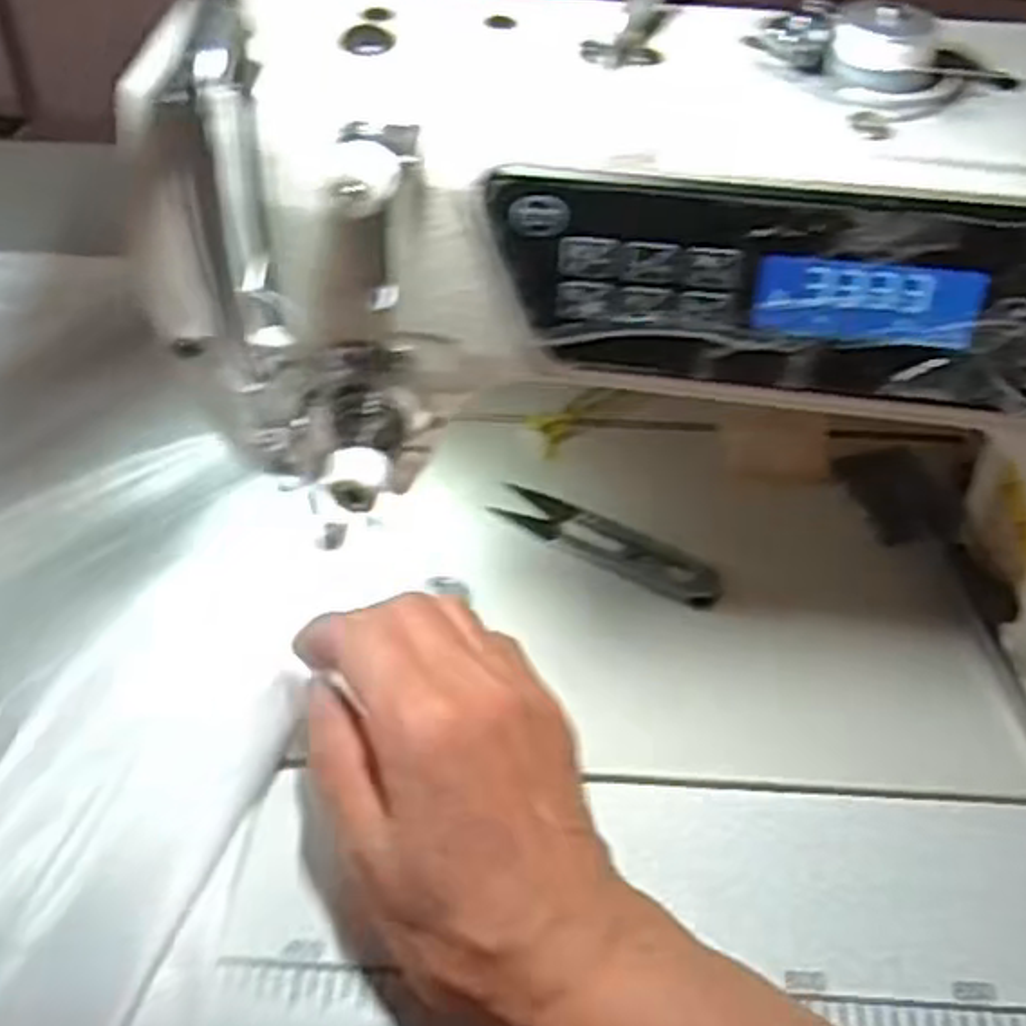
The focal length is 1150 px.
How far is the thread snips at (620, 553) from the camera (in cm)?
46.9
